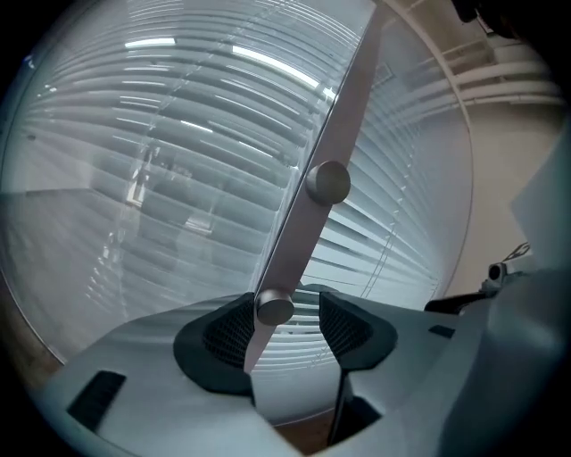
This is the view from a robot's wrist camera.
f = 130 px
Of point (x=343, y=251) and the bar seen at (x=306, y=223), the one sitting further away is point (x=343, y=251).
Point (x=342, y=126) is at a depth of ninety-five millimetres.
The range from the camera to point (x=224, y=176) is one hundred thirteen millimetres.
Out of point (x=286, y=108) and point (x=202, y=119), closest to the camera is point (x=202, y=119).
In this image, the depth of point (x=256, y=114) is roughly one hundred nine millimetres.
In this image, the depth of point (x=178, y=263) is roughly one hundred thirteen millimetres.
